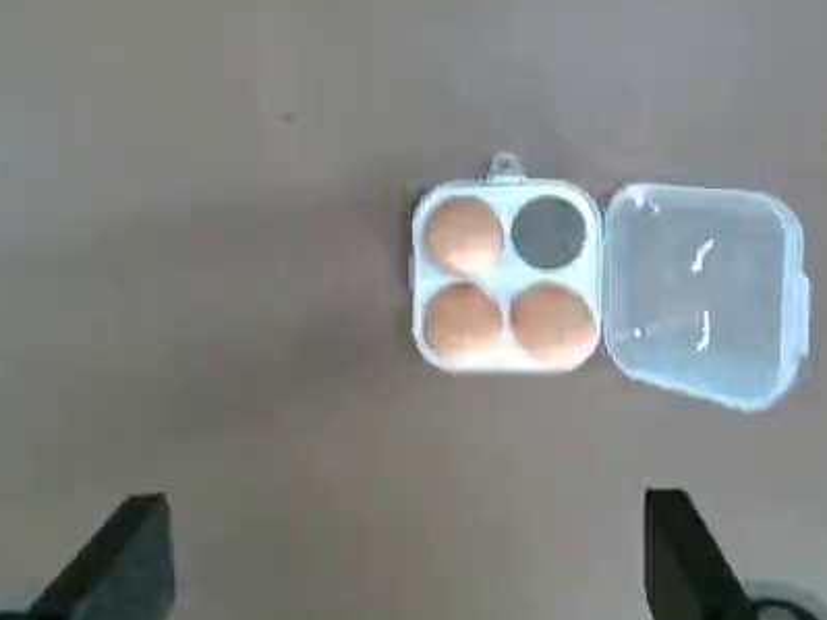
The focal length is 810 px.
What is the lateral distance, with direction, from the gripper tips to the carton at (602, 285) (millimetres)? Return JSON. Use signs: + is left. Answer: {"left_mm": -85}
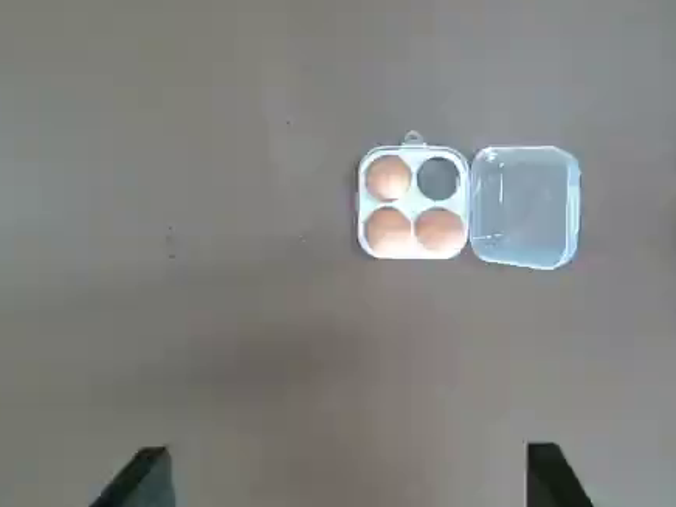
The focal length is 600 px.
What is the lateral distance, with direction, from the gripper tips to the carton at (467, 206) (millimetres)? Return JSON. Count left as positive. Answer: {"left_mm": -80}
